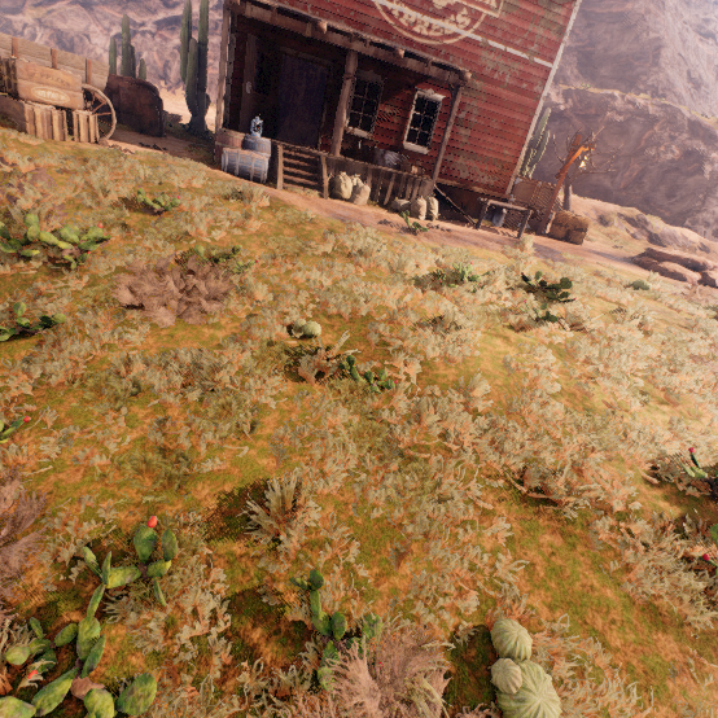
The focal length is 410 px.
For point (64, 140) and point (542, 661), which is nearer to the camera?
point (542, 661)

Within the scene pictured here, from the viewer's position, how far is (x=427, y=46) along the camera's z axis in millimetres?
12334

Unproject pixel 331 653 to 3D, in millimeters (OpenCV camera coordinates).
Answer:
(-178, 1844, 2610)

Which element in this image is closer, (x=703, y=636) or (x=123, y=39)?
(x=703, y=636)

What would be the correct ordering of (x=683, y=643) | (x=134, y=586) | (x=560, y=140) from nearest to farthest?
(x=134, y=586), (x=683, y=643), (x=560, y=140)

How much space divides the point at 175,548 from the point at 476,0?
15.7 m

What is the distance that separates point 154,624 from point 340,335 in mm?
3666

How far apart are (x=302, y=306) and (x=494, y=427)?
298cm

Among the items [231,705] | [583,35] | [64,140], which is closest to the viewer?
[231,705]

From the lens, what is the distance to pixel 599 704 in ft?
9.01

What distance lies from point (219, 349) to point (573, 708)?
14.5 feet

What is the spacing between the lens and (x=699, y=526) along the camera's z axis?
420 cm

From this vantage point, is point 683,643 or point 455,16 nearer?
point 683,643

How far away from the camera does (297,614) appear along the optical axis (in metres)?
2.84

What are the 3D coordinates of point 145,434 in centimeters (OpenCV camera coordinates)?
(-199, 71, 382)

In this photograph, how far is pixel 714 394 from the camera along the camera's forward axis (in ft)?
19.1

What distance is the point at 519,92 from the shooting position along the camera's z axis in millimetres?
13683

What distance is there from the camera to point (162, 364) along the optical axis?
443 centimetres

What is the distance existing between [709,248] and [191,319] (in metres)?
25.3

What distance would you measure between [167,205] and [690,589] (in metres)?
8.24

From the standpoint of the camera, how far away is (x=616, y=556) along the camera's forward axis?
12.5 ft

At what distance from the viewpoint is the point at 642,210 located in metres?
25.2

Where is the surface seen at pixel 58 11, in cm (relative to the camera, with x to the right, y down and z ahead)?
(-2386, -2765, 3205)
